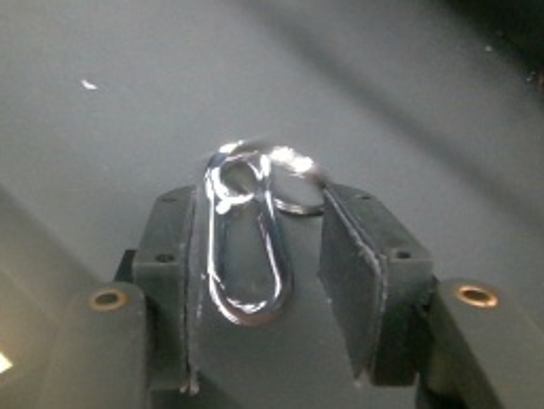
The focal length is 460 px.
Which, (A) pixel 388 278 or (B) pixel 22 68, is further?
(B) pixel 22 68

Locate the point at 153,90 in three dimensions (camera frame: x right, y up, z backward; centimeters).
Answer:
(-3.5, 3.4, -13.2)

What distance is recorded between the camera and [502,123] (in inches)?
5.63

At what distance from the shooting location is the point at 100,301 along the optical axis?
0.07 meters

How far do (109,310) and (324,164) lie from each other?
0.280ft

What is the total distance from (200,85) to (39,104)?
0.05m

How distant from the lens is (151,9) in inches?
5.24

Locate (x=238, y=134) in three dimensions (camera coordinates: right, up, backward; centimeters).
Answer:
(-1.0, 2.0, -13.4)

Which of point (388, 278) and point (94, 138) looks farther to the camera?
point (94, 138)

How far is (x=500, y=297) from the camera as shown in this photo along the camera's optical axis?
0.243 ft

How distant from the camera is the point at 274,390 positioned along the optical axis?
0.13m

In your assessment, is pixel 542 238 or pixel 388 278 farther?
pixel 542 238

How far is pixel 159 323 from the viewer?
74 millimetres

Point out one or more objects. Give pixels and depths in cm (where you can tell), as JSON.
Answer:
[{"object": "shiny metal clip", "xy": [246, 255], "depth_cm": 13.3}, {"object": "small ring", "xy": [293, 183]}]

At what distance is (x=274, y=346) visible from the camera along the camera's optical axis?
0.437 ft

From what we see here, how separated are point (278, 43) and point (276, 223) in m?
0.05

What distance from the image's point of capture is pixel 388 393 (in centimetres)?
13.5

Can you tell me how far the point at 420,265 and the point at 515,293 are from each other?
82 millimetres
